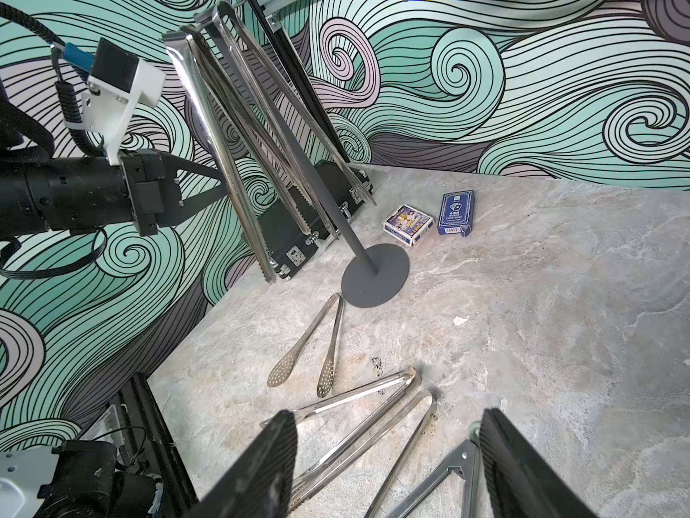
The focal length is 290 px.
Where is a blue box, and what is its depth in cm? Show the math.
Position in the image: (456, 207)
Opposite edges: (440, 210), (472, 214)
Apparent size = sqrt((472 - 440)**2 + (214 - 210)**2) = 32 px
Actual size ~ 6.1 cm
Distance from the camera = focal length * actual size / apparent size = 290 * 6.1 / 32 = 55.3 cm
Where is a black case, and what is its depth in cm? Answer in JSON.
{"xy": [291, 247], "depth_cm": 64.8}
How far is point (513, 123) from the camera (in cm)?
54.1
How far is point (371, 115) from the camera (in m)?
0.749
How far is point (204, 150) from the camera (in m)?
0.687
